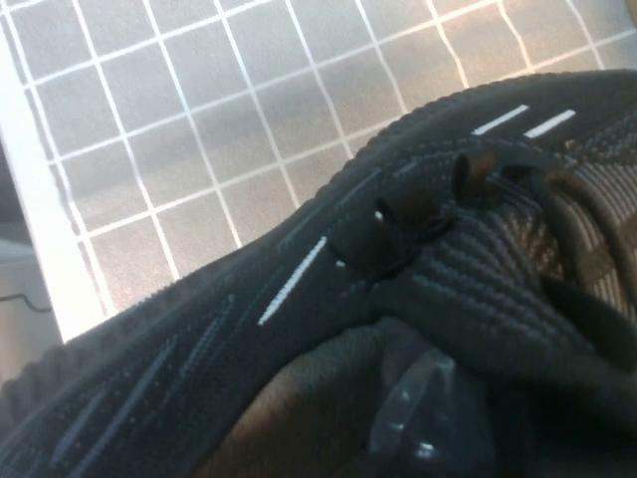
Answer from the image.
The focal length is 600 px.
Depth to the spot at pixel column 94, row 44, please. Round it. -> 0.36 meters.
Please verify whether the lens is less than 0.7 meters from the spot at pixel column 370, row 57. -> yes
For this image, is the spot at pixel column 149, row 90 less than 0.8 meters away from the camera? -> yes
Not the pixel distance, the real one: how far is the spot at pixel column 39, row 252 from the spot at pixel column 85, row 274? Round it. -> Somewhere around 0.03 meters.
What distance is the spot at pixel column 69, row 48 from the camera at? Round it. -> It's 0.36 meters away.
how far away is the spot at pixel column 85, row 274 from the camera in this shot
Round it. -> Maybe 0.34 meters.
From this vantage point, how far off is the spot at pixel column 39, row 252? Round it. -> I'd say 0.34 meters.
